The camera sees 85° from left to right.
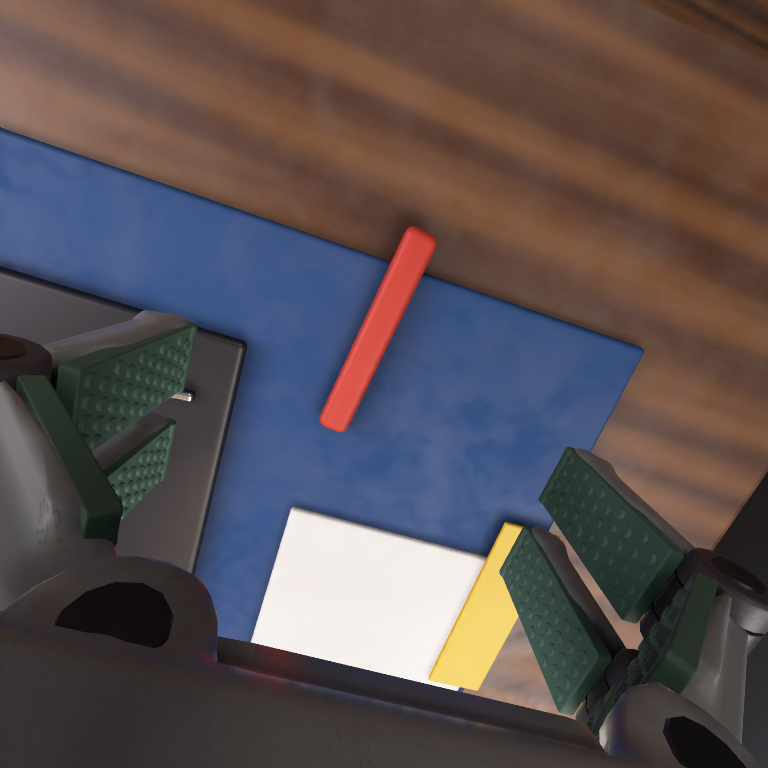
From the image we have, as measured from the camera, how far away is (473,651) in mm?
370

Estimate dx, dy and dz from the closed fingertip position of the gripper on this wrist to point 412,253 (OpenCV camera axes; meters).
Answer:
(0.024, -0.106, 0.133)

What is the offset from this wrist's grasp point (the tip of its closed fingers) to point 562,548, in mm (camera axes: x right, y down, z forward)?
(61, 27, 1)

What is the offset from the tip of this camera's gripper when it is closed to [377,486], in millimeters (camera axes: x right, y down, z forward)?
(1, 57, 199)

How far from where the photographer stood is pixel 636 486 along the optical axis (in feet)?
1.12

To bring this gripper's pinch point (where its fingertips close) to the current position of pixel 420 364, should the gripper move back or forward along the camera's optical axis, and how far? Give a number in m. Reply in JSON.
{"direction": "forward", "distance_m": 0.168}

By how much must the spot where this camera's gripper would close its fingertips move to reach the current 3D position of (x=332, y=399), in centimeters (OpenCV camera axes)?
(-3.0, -1.3, 16.3)

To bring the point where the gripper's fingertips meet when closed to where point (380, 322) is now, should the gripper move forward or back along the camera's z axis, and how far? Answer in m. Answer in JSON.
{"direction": "forward", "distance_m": 0.146}

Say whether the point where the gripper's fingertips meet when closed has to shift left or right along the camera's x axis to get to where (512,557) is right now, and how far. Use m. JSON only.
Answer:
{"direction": "right", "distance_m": 0.047}

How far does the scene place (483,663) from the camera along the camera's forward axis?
1.230 ft

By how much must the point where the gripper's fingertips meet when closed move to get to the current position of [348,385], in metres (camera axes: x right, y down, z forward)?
(-0.019, -0.023, 0.160)

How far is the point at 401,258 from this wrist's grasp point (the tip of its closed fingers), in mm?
170

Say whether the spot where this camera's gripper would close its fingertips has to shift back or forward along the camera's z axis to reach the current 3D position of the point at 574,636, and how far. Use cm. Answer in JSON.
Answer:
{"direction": "back", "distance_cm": 2.7}

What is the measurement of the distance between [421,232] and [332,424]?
14.2 centimetres

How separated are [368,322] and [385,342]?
0.02m

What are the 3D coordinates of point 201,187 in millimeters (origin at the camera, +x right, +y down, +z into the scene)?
(-116, -125, 263)

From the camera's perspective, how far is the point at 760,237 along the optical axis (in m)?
0.28

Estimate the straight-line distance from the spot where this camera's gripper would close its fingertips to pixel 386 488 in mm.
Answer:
208

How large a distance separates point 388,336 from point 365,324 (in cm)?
1.7

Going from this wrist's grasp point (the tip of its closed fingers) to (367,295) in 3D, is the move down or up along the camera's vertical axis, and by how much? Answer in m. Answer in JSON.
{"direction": "up", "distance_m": 0.083}
